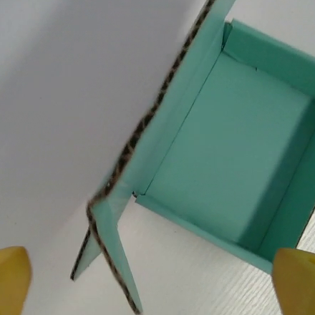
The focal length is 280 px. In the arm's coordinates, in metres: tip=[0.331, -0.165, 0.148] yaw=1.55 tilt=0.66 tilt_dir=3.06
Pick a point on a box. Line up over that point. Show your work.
Box: at (233, 142)
Going straight down, the gripper lands at: (149, 234)
Gap right in the image ≈ 0.070 m
Gap up in the image ≈ 0.074 m
Image right, in the arm's axes = (cos(yaw), sin(yaw)) = (cos(1.55), sin(1.55)) = (0.021, 1.000)
Image up, in the arm's axes = (-sin(yaw), cos(yaw)) = (-1.000, 0.021)
Move = gap right × image right + gap up × image up = 0.070 × (0.021, 1.000) + 0.074 × (-1.000, 0.021) = (-0.073, 0.072) m
Goal = tip + move = (0.331, -0.165) + (-0.073, 0.072) = (0.258, -0.093) m
Length of the move = √((-0.073)² + 0.072²) = 0.103 m
Lined up to begin with (within 0.02 m)? 0.103 ≥ 0.02, so no
